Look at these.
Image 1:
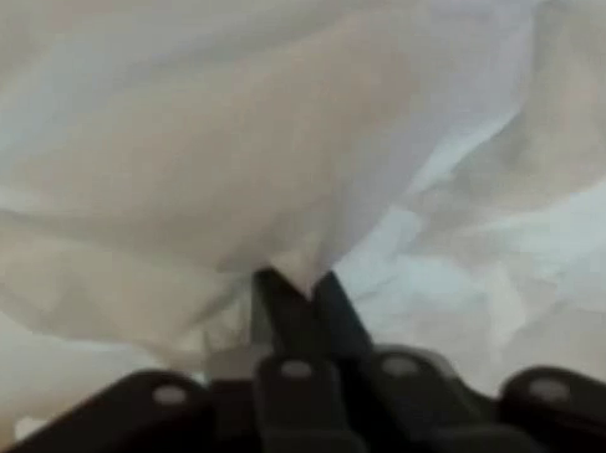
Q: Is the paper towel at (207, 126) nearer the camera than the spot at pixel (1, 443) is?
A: Yes
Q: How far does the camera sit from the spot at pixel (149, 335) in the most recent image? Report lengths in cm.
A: 17.0
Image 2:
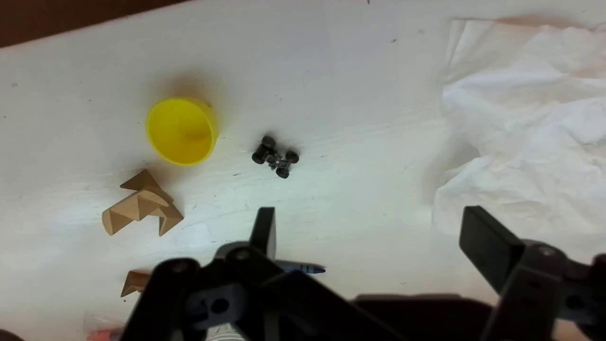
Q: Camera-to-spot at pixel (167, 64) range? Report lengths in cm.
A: 30.8
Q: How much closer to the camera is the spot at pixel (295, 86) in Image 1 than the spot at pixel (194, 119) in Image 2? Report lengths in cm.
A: 14.8
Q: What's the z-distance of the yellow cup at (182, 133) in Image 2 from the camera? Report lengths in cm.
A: 31.8
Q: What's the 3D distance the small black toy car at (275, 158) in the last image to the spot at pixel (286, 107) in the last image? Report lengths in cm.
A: 4.7
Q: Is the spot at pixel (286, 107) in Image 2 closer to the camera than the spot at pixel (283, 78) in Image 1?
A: No
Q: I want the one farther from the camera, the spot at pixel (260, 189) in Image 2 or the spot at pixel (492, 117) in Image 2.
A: spot at pixel (260, 189) in Image 2
